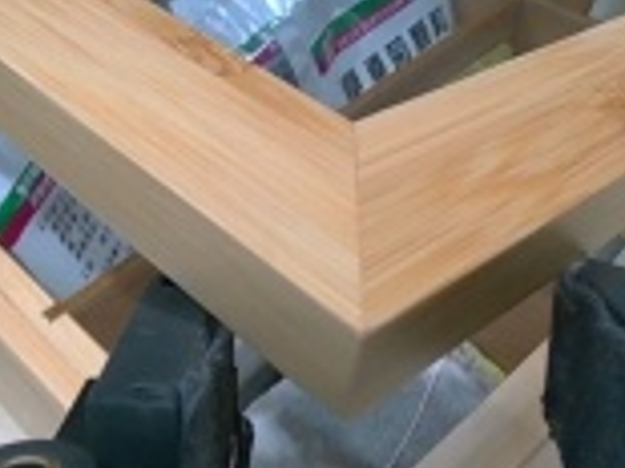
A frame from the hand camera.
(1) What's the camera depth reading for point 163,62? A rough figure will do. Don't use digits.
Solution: four inches
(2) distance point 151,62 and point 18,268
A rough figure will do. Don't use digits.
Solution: three inches
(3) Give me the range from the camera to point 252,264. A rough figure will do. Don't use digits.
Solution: three inches
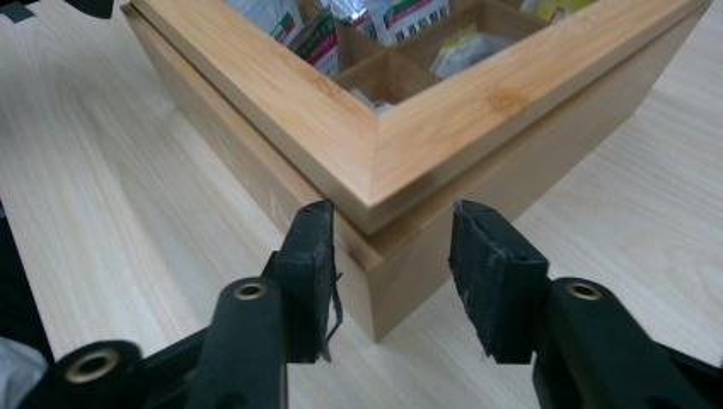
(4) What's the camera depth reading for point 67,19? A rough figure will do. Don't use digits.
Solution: fifteen inches
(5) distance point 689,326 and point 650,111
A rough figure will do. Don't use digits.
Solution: six inches
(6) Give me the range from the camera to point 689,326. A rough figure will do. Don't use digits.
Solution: six inches
